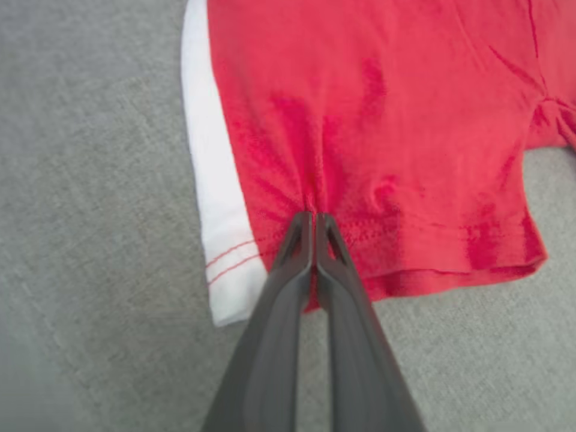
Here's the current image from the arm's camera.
Prompt: what is distance of the garment at column 400, row 120 to the camera
Response: ~10.6 cm.

Prompt: Can you tell how far the spot at column 50, row 305 is from the camera?
Response: ~7.4 cm.

Prompt: I'd like the distance from the camera to the spot at column 473, row 128.
Response: ~11.2 cm.

Prompt: Looking at this photo, what's the depth of the spot at column 387, row 84?
Response: ~10.8 cm.

Prompt: What's the z-distance of the spot at column 376, row 45 from the camera?
Response: ~11.0 cm.

Prompt: How far apart are the garment at column 400, row 120 and the spot at column 376, row 45 in real space, point to point?
Response: ~3.2 cm.

Prompt: please estimate depth for the spot at column 126, row 16
Response: ~8.7 cm.

